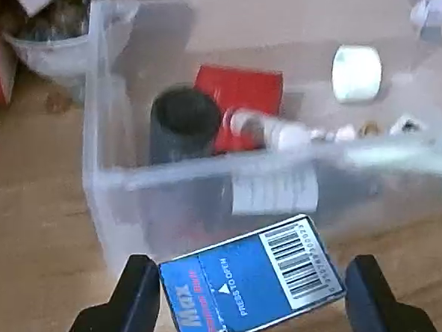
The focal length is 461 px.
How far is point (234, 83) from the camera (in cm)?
29.1
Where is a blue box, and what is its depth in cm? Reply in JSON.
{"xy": [247, 289], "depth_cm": 12.1}
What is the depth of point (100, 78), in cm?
21.0
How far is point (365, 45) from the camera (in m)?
0.35
